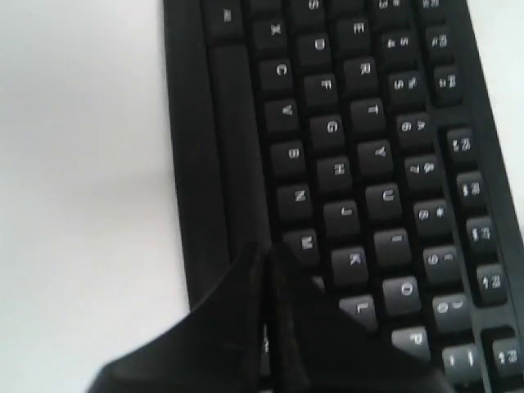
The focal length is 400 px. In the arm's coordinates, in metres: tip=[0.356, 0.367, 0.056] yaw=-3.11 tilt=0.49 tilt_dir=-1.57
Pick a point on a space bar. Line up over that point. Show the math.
Space bar: pixel (236, 147)
Where the gripper would land: (260, 277)
Offset right in the picture ≈ -0.011 m
Offset up in the picture ≈ 0.054 m
Picture right, in the arm's axes = (cos(yaw), sin(yaw)) = (cos(-3.11), sin(-3.11)) = (-1.000, -0.032)
Picture up, in the arm's axes = (-sin(yaw), cos(yaw)) = (0.032, -1.000)
Move = offset right × picture right + offset up × picture up = -0.011 × (-1.000, -0.032) + 0.054 × (0.032, -1.000) = (0.013, -0.054) m
New position = tip + move = (0.356, 0.367) + (0.013, -0.054) = (0.369, 0.313) m
Distance to move = √(0.013² + (-0.054)²) = 0.056 m
Lined up before moving (within 0.02 m)? 0.056 ≥ 0.02, so no
